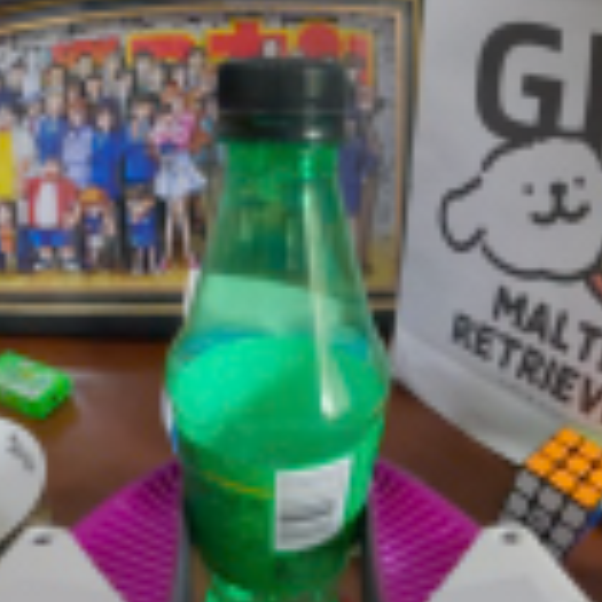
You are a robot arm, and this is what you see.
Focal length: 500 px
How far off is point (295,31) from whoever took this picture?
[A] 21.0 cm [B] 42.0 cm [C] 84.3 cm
B
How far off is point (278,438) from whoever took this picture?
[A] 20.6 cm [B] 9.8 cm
B
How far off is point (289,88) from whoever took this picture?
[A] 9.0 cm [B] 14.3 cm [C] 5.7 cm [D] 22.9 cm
A
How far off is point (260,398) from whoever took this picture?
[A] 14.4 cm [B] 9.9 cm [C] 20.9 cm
B
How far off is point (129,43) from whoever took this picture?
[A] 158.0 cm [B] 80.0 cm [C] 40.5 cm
C
